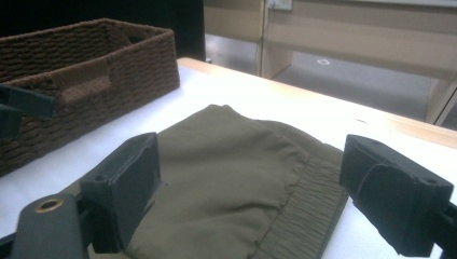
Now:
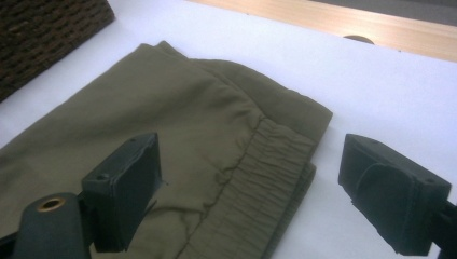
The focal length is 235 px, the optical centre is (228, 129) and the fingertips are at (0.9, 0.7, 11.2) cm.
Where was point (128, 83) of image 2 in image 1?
[206, 127]
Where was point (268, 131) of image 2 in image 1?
[316, 163]
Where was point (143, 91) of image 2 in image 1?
[220, 133]
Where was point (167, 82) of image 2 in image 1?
[238, 129]
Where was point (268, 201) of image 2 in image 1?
[322, 206]
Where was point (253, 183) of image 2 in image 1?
[310, 195]
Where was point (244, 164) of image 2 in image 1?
[301, 183]
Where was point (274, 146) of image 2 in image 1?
[322, 173]
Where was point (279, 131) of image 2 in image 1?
[324, 163]
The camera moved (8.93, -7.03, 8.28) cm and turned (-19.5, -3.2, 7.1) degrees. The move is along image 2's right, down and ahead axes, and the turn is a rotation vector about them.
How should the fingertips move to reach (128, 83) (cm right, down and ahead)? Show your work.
In image 1: (206, 127)
Lens distortion: small
Without the rotation = (206, 127) rotated by (19.5, 3.2, -7.1) degrees = (213, 46)
Shift in x = 213 - 128 = 85 px
Pixels from centre = 213 - 228 = -15 px
Depth = (focal length × move right - pixels from centre × move ahead) / shift = (235 × 8.93 - (-15) × 8.28) / 85 = (2098.55 - (-124.2)) / 85 = 2222.75 / 85 = 26.1 cm
Right of the camera = (x - centre x) × depth / focal length = (128 - 228) × 26.1 / 235 = -11.1 cm
Down from the camera = (y - centre y) × depth / focal length = (83 - 129) × 26.1 / 235 = -5.1 cm
From the fingertips = (right, down, depth) - fingertips = (-11.1, -5.1, 26.1) - (0.9, 0.7, 11.2) = (-12.0, -5.8, 14.9) cm
If I closed now, would that point be between the fingertips? no
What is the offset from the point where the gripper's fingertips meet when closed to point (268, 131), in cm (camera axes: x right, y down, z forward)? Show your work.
In image 1: (316, 163)
Lens distortion: small
Without the rotation = (316, 163) rotated by (19.5, 3.2, -7.1) degrees = (332, 70)
Shift in x = 332 - 268 = 64 px
Pixels from centre = 332 - 228 = 104 px
Depth = (focal length × move right - pixels from centre × move ahead) / shift = (235 × 8.93 - 104 × 8.28) / 64 = (2098.55 - 861.12) / 64 = 1237.43 / 64 = 19.3 cm
Right of the camera = (x - centre x) × depth / focal length = (268 - 228) × 19.3 / 235 = 3.3 cm
Down from the camera = (y - centre y) × depth / focal length = (131 - 129) × 19.3 / 235 = 0.2 cm
From the fingertips = (right, down, depth) - fingertips = (3.3, 0.2, 19.3) - (0.9, 0.7, 11.2) = (2.4, -0.5, 8.1) cm
If I closed now, would that point be between the fingertips? no
